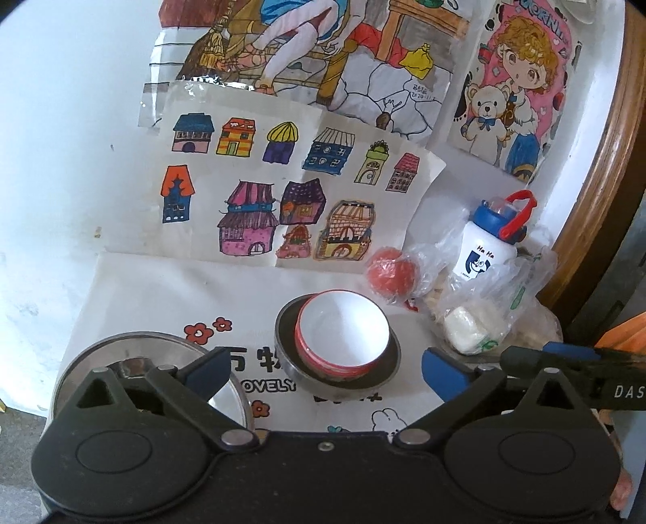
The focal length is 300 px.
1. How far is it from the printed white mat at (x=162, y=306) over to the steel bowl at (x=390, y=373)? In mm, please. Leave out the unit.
254
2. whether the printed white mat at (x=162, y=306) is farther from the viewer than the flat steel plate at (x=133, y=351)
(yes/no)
Yes
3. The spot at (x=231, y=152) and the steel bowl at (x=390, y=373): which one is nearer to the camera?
steel bowl at (x=390, y=373)
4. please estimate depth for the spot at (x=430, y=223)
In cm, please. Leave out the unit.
46.3
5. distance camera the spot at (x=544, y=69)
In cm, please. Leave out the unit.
31.8
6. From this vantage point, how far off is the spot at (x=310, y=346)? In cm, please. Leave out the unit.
26.0
